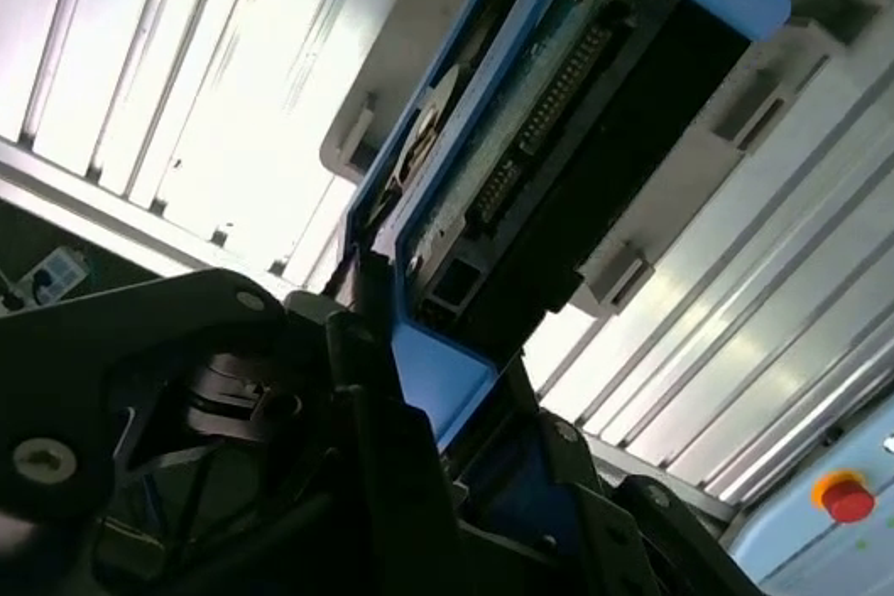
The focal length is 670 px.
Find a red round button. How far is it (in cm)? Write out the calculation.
Location: (849, 502)
Endpoints: (835, 484), (862, 519)
Size in pixels = √((862 − 835)² + (519 − 484)²) = 44 px
Physical size ≈ 2.8 cm
Depth = focal length × physical size / size in pixels = 670 × 2.8 / 44 = 42.6 cm
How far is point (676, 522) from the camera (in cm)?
11.2
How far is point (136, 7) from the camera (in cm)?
34.4
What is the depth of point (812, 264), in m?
0.416
